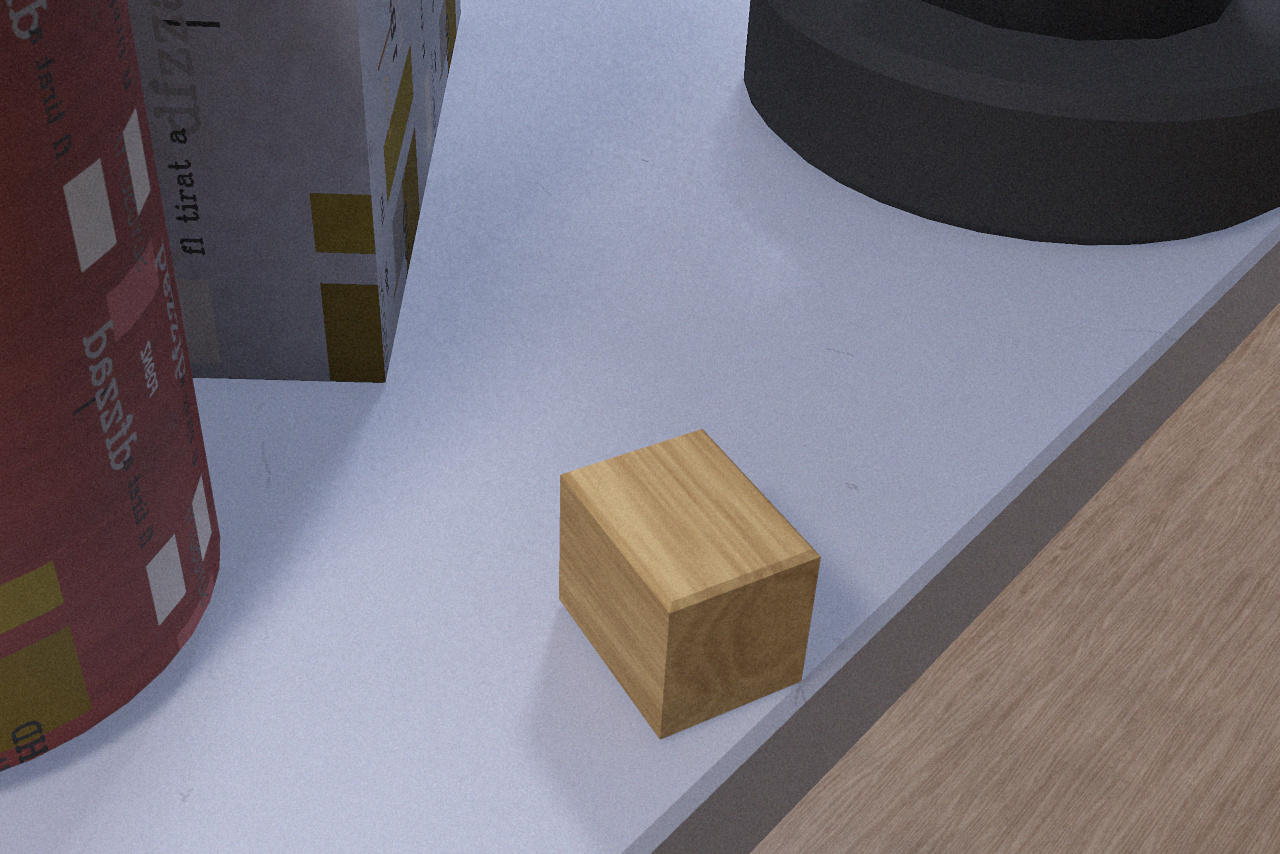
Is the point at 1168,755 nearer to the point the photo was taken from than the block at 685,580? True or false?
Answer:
False
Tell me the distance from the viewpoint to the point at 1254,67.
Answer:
Measured from the camera, the point at 1254,67 is 0.316 m away.
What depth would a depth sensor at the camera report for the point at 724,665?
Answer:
The point at 724,665 is at a depth of 0.211 m.
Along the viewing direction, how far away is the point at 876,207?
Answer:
The estimated depth of the point at 876,207 from the camera is 0.334 m.
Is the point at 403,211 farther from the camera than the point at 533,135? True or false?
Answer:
False
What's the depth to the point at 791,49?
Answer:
From where the picture was taken, the point at 791,49 is about 0.335 m away.
